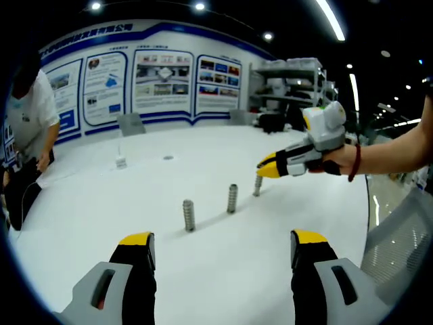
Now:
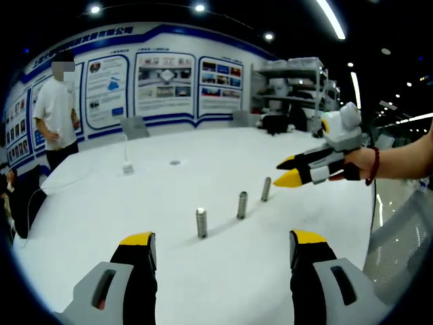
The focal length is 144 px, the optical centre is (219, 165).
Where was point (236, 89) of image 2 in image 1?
[234, 87]
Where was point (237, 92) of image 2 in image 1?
[235, 91]
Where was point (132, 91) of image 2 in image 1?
[129, 88]
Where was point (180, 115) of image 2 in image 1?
[177, 113]
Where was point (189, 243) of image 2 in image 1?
[178, 235]
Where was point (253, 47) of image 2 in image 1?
[252, 46]
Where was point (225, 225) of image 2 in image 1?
[215, 219]
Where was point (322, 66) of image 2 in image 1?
[320, 67]
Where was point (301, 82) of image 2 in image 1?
[299, 82]
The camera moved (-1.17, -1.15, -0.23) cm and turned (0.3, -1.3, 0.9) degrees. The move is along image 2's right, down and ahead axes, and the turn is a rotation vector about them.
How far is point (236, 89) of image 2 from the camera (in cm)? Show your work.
Match in image 1: (234, 87)
Lens distortion: too large to triangulate
Depth by eye ≈ 246.9 cm
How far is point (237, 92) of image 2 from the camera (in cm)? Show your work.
Match in image 1: (235, 91)
Lens distortion: too large to triangulate
Depth by eye ≈ 251.1 cm
